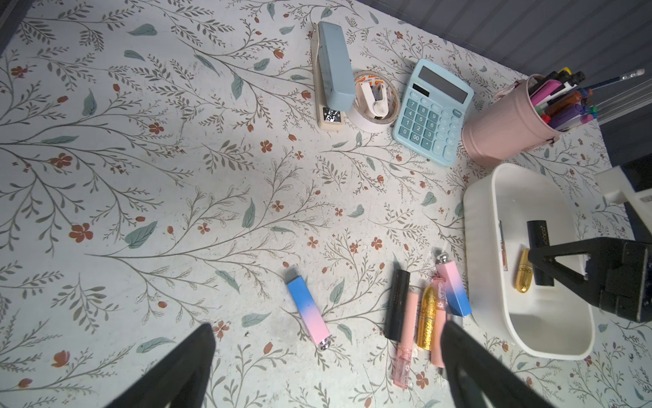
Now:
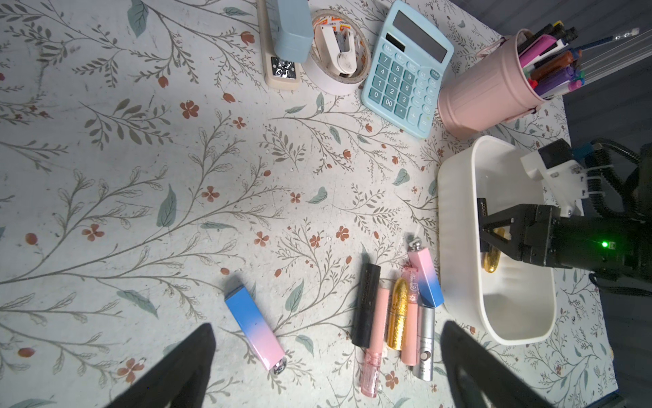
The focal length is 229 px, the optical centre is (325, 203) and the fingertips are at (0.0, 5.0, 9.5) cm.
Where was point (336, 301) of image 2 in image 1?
[371, 300]
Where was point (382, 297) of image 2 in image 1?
[412, 300]
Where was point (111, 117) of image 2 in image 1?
[218, 152]
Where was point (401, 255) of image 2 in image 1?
[429, 267]
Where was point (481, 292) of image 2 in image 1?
[505, 305]
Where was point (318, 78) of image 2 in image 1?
[357, 121]
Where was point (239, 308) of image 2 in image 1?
[297, 293]
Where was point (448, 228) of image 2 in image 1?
[473, 245]
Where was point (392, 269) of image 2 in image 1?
[421, 278]
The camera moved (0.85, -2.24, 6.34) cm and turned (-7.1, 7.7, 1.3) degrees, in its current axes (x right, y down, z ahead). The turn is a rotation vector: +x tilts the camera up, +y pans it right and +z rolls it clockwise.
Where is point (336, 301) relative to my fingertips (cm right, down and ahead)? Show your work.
Same point in image 1: (371, 300)
Lens distortion: small
With the camera's turn undone = (371, 300) rotated by (7.1, -7.7, -1.3) degrees = (340, 266)
Parallax in y = 266 - 301 = -35 px
Pixels from centre = 266 - 203 = 63 px
Depth = (focal length · move down - pixels from centre · move ahead) / parallax = (229 · (-2.24) - 63 · 6.34) / (-35) = (-512.96 - 399.42) / (-35) = -912.38 / (-35) = 26.1 cm
Right of the camera ≈ 1.3 cm
Down from the camera ≈ 10.5 cm
From the fingertips = (right, down, depth) - fingertips = (1.3, 10.5, 26.1) - (0.0, 5.0, 9.5) = (1.3, 5.5, 16.6) cm
Between the fingers? no
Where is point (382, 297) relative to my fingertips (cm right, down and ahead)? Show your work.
Same point in image 1: (412, 300)
Lens distortion: small
With the camera's turn undone = (412, 300) rotated by (7.1, -7.7, -1.3) degrees = (377, 263)
Parallax in y = 263 - 297 = -34 px
Pixels from centre = 263 - 203 = 60 px
Depth = (focal length · move down - pixels from centre · move ahead) / parallax = (229 · (-2.24) - 60 · 6.34) / (-34) = (-512.96 - 380.4) / (-34) = -893.36 / (-34) = 26.3 cm
Right of the camera ≈ 6.6 cm
Down from the camera ≈ 10.1 cm
From the fingertips = (right, down, depth) - fingertips = (6.6, 10.1, 26.3) - (0.0, 5.0, 9.5) = (6.6, 5.1, 16.8) cm
Between the fingers? no
